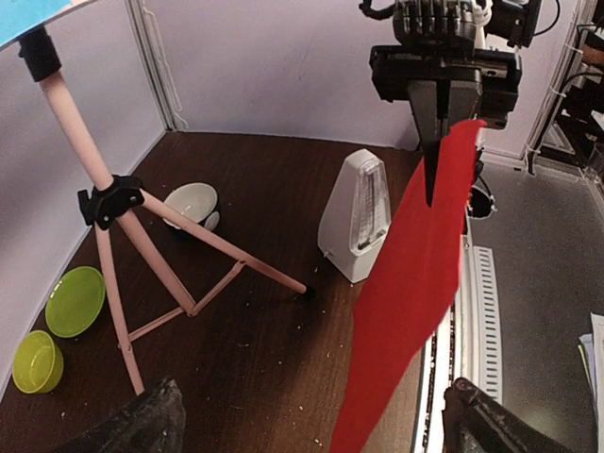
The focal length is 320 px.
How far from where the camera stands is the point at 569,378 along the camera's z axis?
1.174 feet

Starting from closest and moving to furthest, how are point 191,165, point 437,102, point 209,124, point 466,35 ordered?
point 466,35 < point 437,102 < point 191,165 < point 209,124

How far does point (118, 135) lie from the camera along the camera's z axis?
2.216 ft

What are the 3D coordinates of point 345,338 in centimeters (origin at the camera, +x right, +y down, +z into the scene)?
(5.2, 15.0, 44.7)

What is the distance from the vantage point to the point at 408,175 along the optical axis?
26.14 inches

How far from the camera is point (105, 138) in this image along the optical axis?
0.634m

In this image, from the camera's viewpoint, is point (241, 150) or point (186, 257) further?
point (241, 150)

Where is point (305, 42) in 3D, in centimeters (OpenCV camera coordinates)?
(-1.1, -43.6, 62.8)

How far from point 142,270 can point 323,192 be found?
38.5cm

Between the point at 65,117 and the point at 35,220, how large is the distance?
472 millimetres

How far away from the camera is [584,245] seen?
1.692 ft

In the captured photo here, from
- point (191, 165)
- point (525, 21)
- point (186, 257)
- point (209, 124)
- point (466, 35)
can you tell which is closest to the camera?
point (466, 35)

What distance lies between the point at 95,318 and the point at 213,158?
1.481ft

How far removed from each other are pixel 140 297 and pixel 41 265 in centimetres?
26.5

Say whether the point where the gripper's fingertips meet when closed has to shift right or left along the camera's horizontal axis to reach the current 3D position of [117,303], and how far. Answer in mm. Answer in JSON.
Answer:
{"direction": "left", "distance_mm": 199}

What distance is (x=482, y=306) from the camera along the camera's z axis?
1.509 ft

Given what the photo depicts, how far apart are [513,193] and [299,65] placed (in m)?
0.578

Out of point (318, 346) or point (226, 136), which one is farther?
point (226, 136)

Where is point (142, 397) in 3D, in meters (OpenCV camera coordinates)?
(-0.048, 0.046, 0.074)

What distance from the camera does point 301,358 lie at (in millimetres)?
431

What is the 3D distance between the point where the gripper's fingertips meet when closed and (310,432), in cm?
34.0

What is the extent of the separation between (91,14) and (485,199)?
97.3 cm

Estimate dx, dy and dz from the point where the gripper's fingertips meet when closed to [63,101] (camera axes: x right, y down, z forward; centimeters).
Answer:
(-18.5, -15.3, 8.0)

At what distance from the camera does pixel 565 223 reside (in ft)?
1.828

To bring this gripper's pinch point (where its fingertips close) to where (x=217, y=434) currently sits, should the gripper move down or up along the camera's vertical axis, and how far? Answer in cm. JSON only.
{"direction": "down", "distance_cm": 21.6}

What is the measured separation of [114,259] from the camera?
0.551 m

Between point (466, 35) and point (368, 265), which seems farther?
point (368, 265)
